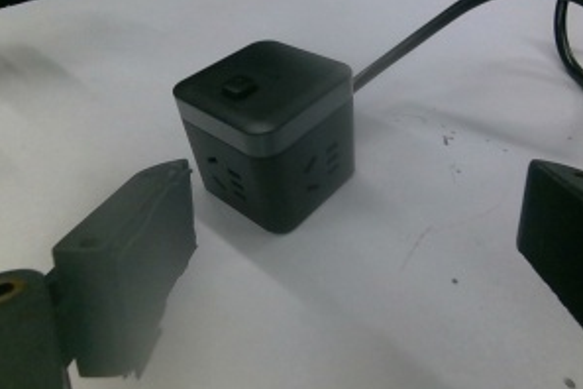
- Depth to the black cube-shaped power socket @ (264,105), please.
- Approximately 163 millimeters
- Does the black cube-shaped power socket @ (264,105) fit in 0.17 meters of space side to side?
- Yes
